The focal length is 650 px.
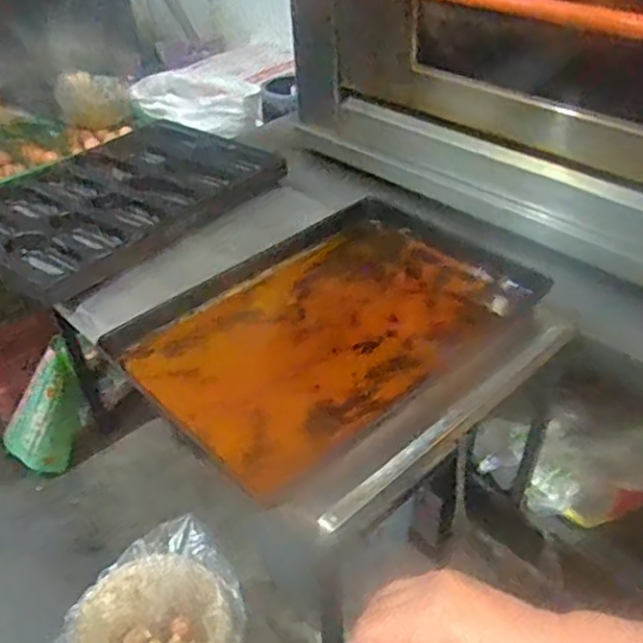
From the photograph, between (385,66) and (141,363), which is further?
(385,66)

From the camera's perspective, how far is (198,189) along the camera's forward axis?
1.36m

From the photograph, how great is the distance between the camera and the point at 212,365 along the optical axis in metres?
0.95

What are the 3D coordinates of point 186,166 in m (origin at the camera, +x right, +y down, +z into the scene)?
(-0.300, -0.344, 1.457)

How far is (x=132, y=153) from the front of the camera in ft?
4.84

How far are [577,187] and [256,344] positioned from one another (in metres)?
0.67

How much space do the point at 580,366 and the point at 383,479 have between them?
30.19 inches

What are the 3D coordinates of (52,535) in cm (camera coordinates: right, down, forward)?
(-63.9, 50.9, 153.7)

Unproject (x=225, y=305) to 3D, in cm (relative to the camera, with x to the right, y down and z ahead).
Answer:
(-15.3, -2.6, 103.4)

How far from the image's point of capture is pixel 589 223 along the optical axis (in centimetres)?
119.7

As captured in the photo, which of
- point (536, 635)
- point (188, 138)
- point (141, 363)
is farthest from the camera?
point (188, 138)

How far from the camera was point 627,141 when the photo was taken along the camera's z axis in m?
1.05

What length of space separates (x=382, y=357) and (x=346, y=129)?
743 mm

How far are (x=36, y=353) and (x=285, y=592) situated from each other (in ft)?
2.89

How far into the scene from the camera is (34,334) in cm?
168.3

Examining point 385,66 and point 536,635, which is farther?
point 385,66

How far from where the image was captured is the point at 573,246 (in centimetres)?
123.0

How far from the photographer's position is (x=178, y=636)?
1274 mm

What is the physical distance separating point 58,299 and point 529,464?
98.8 centimetres

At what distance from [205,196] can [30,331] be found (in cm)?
68.2

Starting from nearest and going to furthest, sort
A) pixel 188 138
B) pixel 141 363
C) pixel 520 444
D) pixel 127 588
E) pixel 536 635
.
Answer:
pixel 536 635, pixel 141 363, pixel 127 588, pixel 520 444, pixel 188 138

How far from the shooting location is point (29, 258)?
1.18 m

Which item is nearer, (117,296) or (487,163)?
(117,296)
